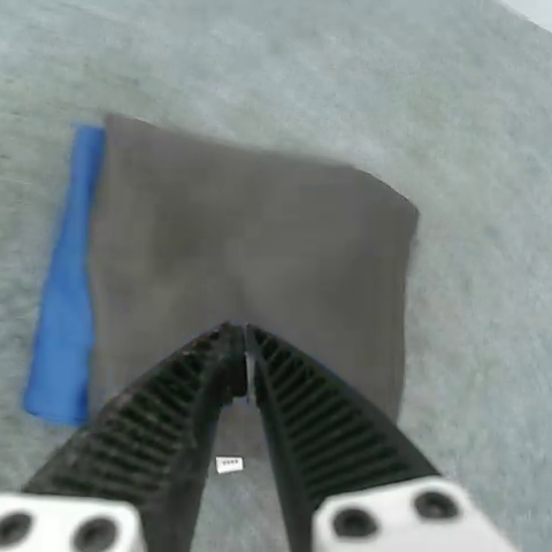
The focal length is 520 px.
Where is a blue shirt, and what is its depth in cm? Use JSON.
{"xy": [74, 275], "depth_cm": 24.1}
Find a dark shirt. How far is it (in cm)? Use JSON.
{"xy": [258, 240], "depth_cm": 29.1}
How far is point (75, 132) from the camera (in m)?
0.27
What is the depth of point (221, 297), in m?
0.28
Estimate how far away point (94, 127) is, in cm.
25.3
